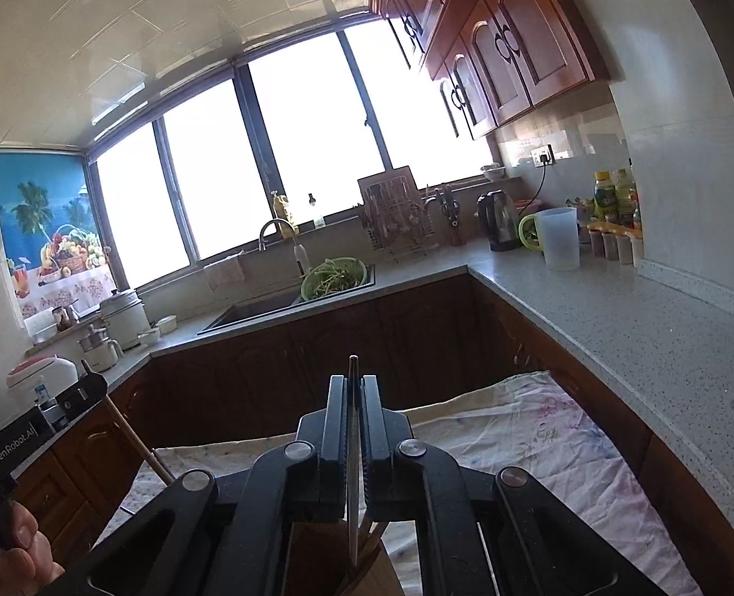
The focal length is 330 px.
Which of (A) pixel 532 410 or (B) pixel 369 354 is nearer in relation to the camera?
(A) pixel 532 410

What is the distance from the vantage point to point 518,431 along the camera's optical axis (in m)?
0.407

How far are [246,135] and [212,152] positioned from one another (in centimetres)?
24.9

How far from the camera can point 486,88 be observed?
3.219 ft

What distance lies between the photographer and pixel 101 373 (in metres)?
1.144

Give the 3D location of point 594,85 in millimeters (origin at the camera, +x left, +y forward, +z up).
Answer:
(-529, 503, 482)

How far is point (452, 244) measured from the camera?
1533mm

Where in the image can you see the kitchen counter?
(637, 317)

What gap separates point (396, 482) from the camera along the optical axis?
73mm

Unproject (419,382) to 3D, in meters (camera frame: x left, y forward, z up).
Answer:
(-0.211, 1.293, -0.338)

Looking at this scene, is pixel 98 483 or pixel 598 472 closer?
pixel 598 472

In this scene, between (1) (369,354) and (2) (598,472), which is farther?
(1) (369,354)

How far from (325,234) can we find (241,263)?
49.6 centimetres

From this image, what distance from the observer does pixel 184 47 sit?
47.83 inches

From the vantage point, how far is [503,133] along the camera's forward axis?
1.571 m

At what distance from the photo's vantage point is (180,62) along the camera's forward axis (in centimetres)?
135.9

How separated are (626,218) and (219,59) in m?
2.256

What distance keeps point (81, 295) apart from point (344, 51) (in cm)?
223.0
